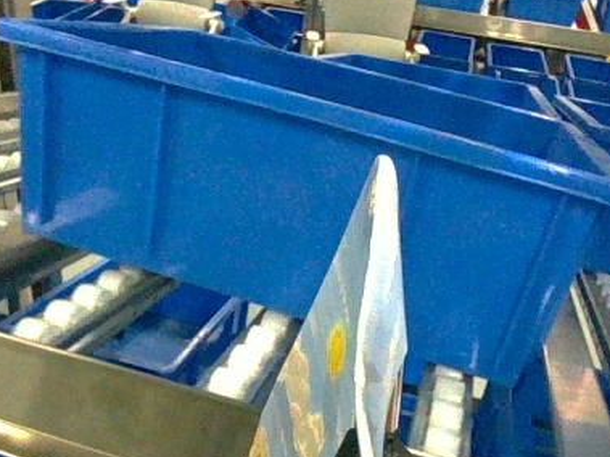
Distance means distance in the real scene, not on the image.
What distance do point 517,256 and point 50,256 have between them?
1.338 ft

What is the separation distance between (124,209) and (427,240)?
9.33 inches

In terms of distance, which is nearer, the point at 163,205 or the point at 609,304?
the point at 163,205

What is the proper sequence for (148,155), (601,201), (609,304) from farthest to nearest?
(609,304) → (148,155) → (601,201)

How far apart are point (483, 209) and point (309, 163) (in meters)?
0.123

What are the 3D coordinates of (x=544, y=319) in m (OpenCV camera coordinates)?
(0.168, 0.064, 0.447)

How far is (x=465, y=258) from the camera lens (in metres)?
0.450

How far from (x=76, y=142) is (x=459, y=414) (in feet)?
1.161

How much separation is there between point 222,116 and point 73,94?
0.120 metres

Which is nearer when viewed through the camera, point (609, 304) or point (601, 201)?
point (601, 201)

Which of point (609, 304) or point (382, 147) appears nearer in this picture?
point (382, 147)

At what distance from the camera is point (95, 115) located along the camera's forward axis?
49.9cm

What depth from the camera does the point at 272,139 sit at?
465mm

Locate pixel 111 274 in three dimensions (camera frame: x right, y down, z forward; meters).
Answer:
(-0.166, 0.040, 0.559)

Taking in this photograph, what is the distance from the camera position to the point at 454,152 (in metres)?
0.416

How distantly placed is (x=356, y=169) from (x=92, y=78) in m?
0.206

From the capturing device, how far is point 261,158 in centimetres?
47.2

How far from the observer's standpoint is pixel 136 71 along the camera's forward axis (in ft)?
1.516

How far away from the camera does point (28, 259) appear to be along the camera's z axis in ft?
1.882

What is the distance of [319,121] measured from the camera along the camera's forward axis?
433mm

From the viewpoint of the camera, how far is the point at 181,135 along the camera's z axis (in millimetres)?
484

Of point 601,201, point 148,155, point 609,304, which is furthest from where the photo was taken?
point 609,304

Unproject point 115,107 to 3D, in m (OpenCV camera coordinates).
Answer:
(-0.140, -0.089, 0.492)
